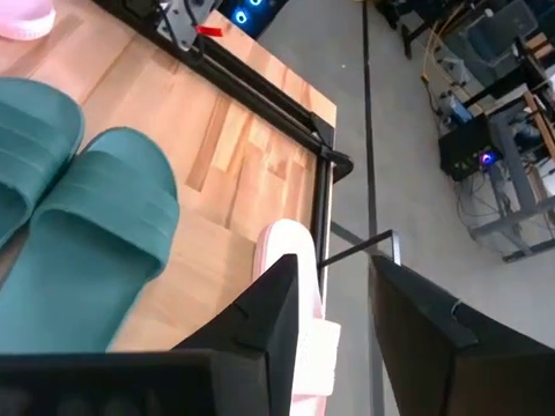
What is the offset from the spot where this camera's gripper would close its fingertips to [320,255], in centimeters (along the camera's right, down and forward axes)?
(4.7, 5.4, 45.2)

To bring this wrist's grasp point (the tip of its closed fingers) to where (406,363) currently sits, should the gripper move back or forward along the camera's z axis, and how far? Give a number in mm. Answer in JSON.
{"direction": "back", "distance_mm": 27}

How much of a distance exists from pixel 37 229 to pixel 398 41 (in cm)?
447.9

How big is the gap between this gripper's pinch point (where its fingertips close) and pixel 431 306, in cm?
3.7

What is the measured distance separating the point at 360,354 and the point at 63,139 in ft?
5.807

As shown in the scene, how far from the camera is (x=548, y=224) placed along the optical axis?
3.492 m

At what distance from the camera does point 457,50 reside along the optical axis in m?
4.531

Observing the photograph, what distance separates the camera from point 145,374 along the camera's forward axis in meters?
0.036

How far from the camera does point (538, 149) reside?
3111mm

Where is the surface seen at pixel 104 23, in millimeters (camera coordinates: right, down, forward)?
(-232, -249, 522)

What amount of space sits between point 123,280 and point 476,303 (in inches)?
114.42

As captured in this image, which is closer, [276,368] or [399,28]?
[276,368]

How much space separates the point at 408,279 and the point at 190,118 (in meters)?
0.502

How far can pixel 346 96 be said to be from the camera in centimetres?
278.3

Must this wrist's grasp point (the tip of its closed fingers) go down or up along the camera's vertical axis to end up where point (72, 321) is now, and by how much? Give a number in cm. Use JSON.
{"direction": "down", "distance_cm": 6.6}

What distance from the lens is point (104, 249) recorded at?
323mm

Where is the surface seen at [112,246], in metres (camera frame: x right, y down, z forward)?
(-0.138, 0.032, 0.327)

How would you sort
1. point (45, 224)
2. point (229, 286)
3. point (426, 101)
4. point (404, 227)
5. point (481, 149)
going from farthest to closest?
1. point (426, 101)
2. point (481, 149)
3. point (404, 227)
4. point (229, 286)
5. point (45, 224)

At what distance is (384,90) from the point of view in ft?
10.659

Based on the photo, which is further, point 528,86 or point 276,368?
point 528,86

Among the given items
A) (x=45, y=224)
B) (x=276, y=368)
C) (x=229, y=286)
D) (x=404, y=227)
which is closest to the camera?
(x=276, y=368)

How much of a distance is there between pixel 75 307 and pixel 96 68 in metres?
0.321

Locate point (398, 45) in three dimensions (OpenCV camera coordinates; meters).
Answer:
(1.320, -1.772, 3.992)

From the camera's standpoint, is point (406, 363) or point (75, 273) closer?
point (406, 363)

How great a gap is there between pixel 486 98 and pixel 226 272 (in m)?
4.496

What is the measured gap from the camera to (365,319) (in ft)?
6.315

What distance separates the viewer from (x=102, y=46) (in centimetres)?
50.2
